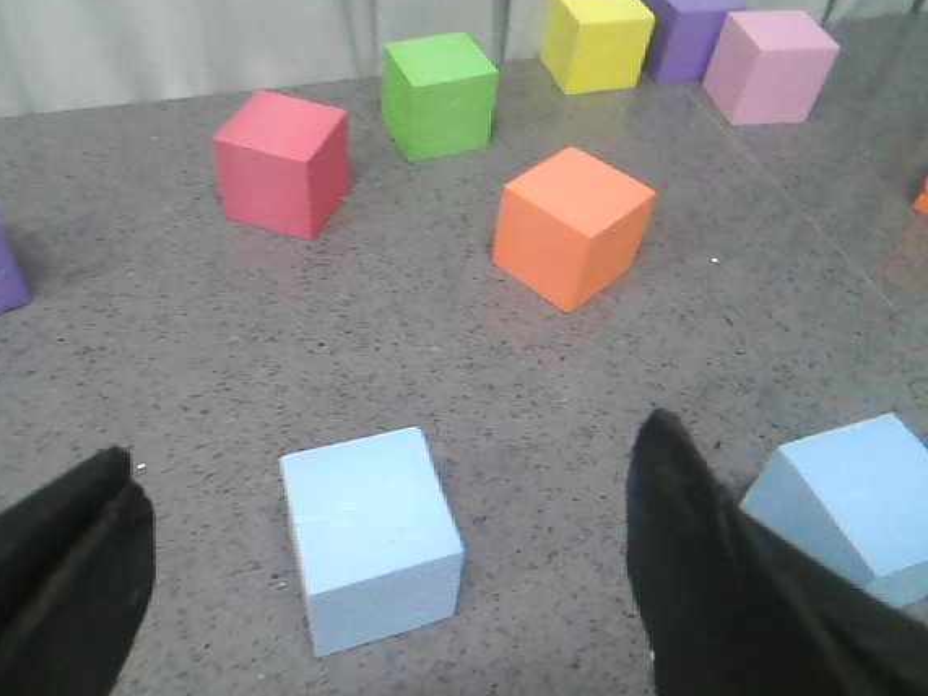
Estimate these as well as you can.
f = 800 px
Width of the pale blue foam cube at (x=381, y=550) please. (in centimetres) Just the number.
5.9
